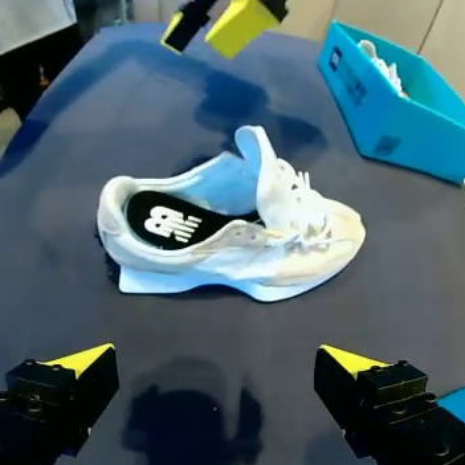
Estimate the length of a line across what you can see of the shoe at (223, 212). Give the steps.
Real size ≈ 15.0 cm
Edges: (204, 163), (259, 300)
Size in the image = √((259 − 204)² + (300 − 163)²) = 148 px
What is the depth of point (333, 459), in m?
0.223
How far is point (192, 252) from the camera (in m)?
0.223
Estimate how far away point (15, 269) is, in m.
0.289
